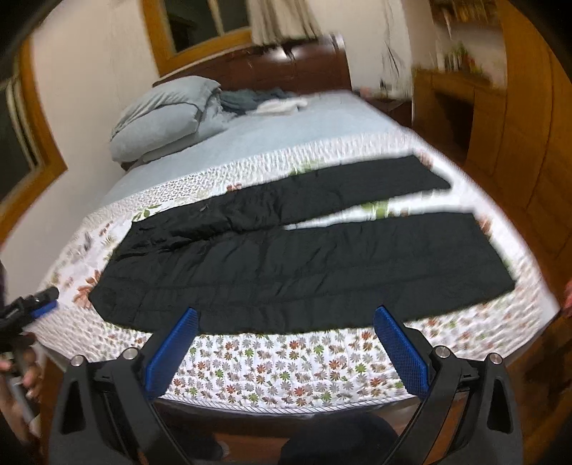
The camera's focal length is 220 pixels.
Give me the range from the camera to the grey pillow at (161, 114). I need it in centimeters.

I'd say 98.9 centimeters.

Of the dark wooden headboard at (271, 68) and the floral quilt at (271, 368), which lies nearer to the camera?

The floral quilt, it seems.

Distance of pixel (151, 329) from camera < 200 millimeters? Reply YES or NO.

NO

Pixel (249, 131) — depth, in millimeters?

It's roughly 1068 millimeters from the lens.

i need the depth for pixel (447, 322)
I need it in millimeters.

The depth is 238 millimeters.

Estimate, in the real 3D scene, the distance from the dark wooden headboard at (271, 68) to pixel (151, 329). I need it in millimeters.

They're about 2010 millimeters apart.

